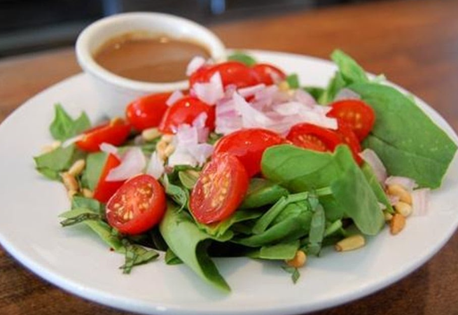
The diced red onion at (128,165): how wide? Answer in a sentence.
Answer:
The span of the diced red onion at (128,165) from edge to edge is 0.9 cm.
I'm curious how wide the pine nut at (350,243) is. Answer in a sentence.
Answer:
A gripper closing on the pine nut at (350,243) needs an opening of about 0.5 cm.
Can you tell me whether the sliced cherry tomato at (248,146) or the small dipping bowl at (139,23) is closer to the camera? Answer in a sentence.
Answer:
Comparing the sliced cherry tomato at (248,146) and the small dipping bowl at (139,23), the smaller distance from the camera belongs to the sliced cherry tomato.
